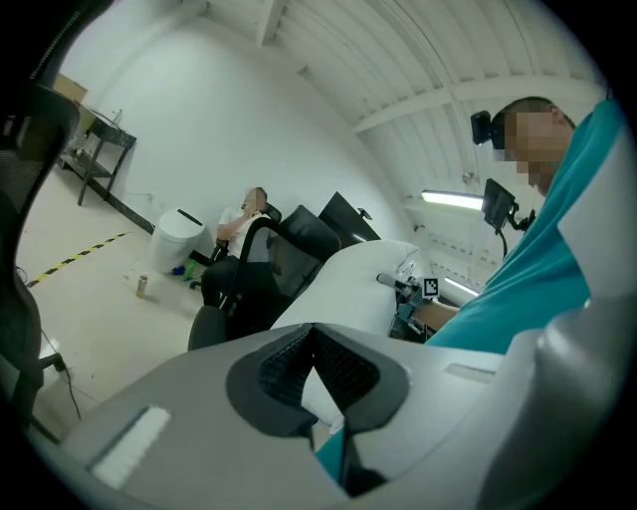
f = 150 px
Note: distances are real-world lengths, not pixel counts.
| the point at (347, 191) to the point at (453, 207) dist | 5.8 feet. |
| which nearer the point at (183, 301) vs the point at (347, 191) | The point at (183, 301). |
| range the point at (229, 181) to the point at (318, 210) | 3.9 feet. |
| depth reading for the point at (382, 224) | 8.5 feet. |
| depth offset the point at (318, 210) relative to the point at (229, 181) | 1.8 feet. |
